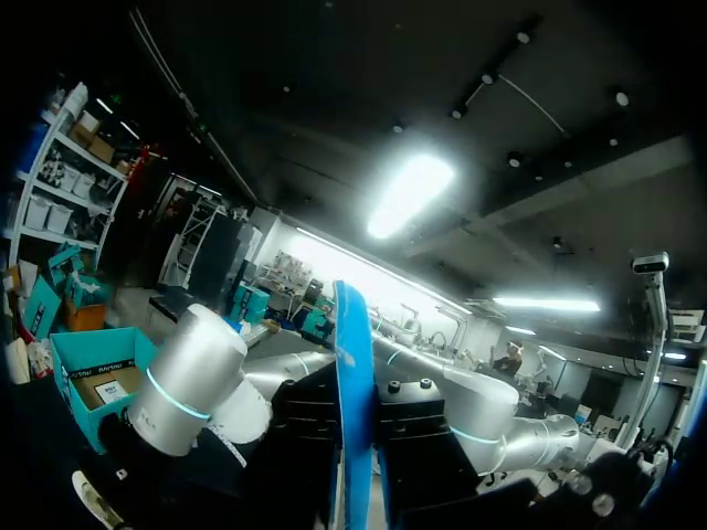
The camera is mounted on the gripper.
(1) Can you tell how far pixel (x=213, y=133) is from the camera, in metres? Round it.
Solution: 2.5m
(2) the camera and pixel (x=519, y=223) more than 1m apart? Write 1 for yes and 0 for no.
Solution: 1
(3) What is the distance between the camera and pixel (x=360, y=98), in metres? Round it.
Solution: 1.5m
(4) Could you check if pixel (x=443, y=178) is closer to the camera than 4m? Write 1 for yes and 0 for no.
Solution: 1
